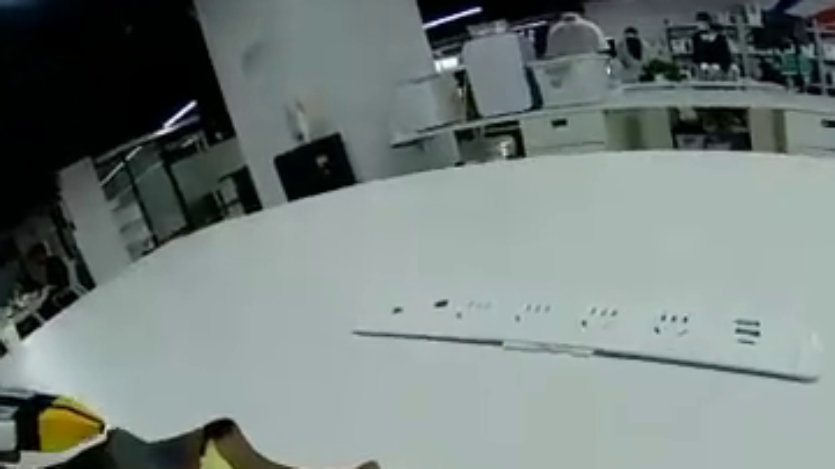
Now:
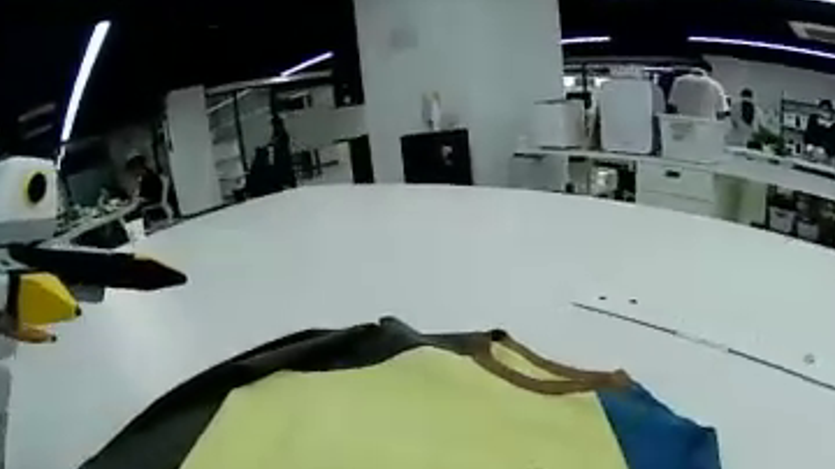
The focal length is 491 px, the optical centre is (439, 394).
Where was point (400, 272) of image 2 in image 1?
[183, 340]
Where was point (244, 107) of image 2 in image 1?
[137, 168]
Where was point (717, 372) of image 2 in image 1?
[569, 416]
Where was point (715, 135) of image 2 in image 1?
[596, 71]
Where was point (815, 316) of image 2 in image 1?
[746, 249]
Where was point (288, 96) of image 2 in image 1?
[179, 145]
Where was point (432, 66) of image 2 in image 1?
[291, 78]
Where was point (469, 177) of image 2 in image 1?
[352, 181]
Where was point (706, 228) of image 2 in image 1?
[583, 167]
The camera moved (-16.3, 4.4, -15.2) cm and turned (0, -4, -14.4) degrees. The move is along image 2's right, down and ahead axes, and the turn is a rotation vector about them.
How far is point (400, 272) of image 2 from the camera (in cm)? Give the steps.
In image 1: (183, 340)
Lens distortion: too large to triangulate
Depth by eye ≈ 63.6 cm
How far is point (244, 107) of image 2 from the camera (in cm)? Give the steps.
In image 1: (137, 168)
Lens distortion: too large to triangulate
Depth by eye ≈ 477.2 cm
